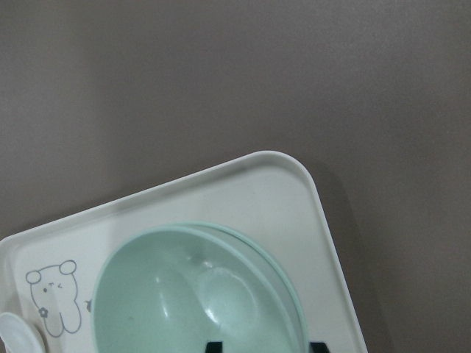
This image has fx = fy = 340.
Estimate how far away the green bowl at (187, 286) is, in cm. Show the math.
True span ≈ 12.9 cm
Opposite edges: (95, 287), (293, 287)
Span in the image = 293 - 95 = 198 px
Depth = focal length · true span / span in the image = 340 · 12.9 / 198 = 22.2 cm
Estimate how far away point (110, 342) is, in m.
0.212
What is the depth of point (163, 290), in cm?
23.1
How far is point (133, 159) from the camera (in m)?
0.282
